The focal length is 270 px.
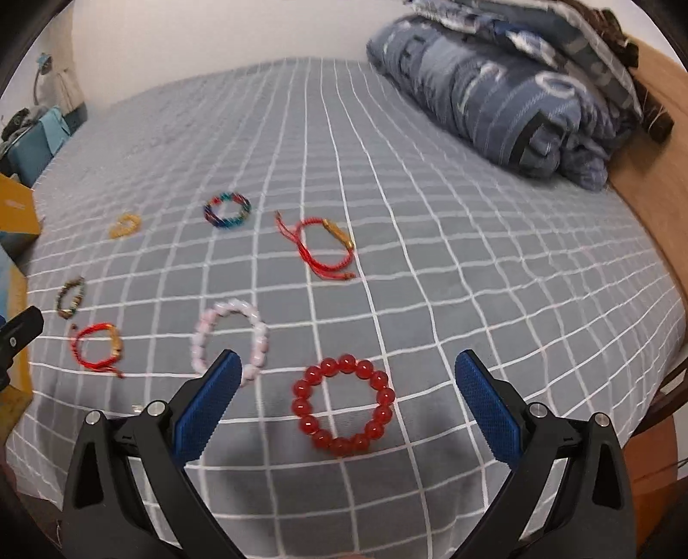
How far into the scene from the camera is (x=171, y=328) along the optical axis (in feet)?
0.617

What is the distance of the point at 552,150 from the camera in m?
0.310

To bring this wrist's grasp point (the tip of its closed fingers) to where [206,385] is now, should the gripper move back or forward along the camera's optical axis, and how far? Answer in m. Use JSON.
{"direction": "back", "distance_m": 0.052}

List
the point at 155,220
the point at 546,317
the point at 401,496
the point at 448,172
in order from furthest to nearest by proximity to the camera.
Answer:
the point at 448,172 > the point at 155,220 > the point at 546,317 > the point at 401,496

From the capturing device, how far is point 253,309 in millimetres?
203

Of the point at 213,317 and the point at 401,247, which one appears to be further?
the point at 401,247

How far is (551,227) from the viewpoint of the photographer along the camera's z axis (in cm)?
30.0

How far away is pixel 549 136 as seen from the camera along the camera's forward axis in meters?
0.293

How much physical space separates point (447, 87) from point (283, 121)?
375 mm

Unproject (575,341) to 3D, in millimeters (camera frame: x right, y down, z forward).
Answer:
(235, 64, 199)

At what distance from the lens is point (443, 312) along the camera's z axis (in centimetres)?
22.0

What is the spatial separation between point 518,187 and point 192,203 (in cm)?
50.3

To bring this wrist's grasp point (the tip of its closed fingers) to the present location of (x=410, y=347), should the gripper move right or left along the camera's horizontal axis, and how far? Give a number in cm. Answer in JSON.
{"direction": "right", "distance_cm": 4.5}

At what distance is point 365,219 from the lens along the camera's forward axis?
0.283 meters

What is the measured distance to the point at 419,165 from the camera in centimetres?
37.9

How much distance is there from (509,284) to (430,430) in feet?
0.548

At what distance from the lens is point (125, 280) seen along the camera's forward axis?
8.17 inches

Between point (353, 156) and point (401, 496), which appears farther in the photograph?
point (353, 156)

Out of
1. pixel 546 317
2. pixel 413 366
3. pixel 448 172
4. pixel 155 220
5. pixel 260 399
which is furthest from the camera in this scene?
pixel 448 172

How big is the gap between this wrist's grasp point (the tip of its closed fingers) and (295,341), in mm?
82

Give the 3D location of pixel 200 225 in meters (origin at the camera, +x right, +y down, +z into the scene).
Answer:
(-0.175, -0.063, 0.266)

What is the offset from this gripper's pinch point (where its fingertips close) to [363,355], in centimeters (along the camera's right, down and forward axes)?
(0.8, 2.1, 6.6)

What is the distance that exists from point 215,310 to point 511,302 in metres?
0.272

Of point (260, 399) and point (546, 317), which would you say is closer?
point (260, 399)

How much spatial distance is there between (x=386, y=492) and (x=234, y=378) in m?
0.125

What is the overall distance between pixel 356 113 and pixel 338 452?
2.159 feet

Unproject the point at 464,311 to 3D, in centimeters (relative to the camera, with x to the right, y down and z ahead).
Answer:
(10.0, 2.8, 22.1)
